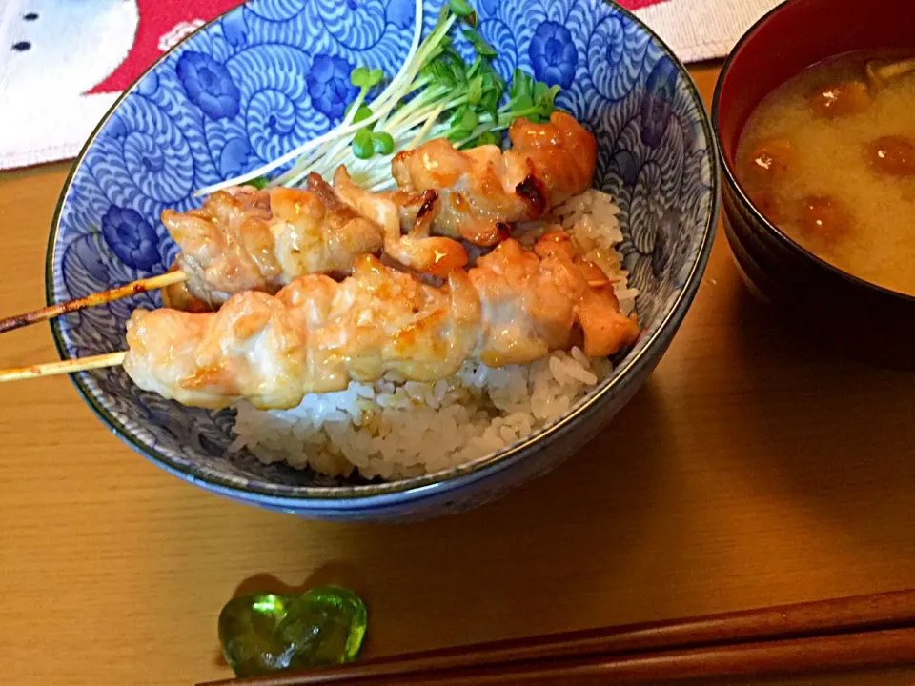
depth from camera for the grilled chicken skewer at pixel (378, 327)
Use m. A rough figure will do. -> Close to 0.24 m.
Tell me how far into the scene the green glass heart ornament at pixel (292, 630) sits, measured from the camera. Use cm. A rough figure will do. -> About 25 cm.
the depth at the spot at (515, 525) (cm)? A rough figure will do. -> Looks like 26 cm.
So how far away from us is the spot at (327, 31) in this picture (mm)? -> That's 312 mm.
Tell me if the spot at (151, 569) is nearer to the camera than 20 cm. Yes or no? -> No.
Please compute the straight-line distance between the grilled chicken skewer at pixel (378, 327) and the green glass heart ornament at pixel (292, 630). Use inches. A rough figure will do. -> Estimated: 3 in.
